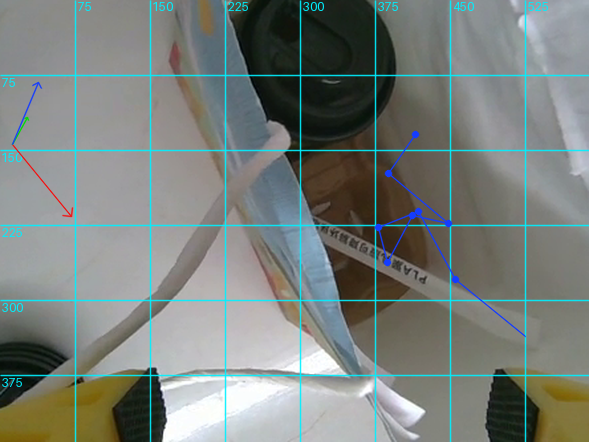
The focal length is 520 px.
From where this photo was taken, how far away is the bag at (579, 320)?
Roughly 24.0 cm
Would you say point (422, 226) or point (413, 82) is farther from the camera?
Point (422, 226)
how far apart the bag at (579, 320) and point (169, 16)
Roughly 31.4 cm
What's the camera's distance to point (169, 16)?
Roughly 35.9 cm
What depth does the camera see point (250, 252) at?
Roughly 38.9 cm
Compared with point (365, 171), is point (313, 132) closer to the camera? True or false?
True
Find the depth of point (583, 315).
Roughly 23.9 cm
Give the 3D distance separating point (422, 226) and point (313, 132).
Roughly 14.7 cm
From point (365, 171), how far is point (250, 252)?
Roughly 10.3 cm
